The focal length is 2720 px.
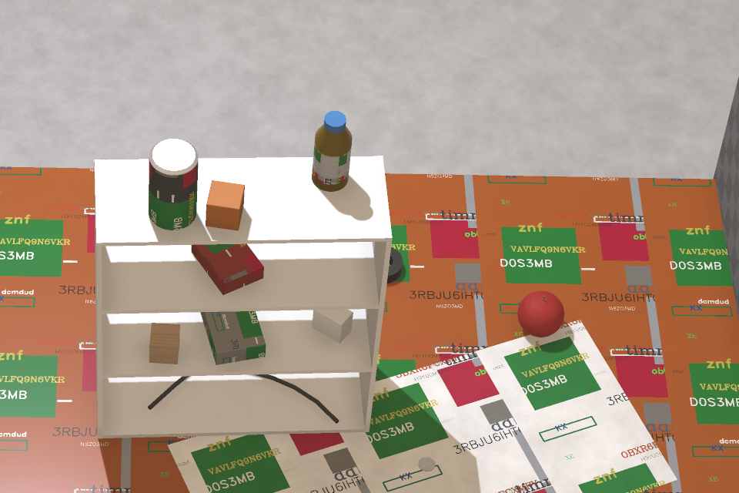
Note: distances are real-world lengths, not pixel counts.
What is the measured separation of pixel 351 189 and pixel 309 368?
310 millimetres

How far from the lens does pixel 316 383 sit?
4128 mm

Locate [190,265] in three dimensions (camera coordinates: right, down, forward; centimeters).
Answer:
(-25.5, 2.7, 387.9)

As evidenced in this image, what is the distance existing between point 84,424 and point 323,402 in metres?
0.361

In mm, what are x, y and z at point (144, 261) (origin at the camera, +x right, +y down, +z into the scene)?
(-321, 21, 3877)

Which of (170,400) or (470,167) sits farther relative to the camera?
(470,167)

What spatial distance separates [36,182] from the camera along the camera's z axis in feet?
14.307

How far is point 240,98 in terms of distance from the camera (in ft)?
18.168

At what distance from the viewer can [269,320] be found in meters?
4.012

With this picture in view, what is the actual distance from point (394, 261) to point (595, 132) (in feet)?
4.458

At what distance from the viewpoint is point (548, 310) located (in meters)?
4.180

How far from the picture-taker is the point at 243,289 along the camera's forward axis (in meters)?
3.857

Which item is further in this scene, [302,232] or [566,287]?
[566,287]

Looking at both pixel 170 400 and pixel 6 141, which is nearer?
pixel 170 400

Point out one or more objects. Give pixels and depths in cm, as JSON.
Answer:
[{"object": "bottle", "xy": [332, 153], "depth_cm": 373.2}, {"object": "block", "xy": [333, 323], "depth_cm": 396.7}]

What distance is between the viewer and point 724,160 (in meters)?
4.399

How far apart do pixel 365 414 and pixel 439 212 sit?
455mm

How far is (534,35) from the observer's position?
5715mm
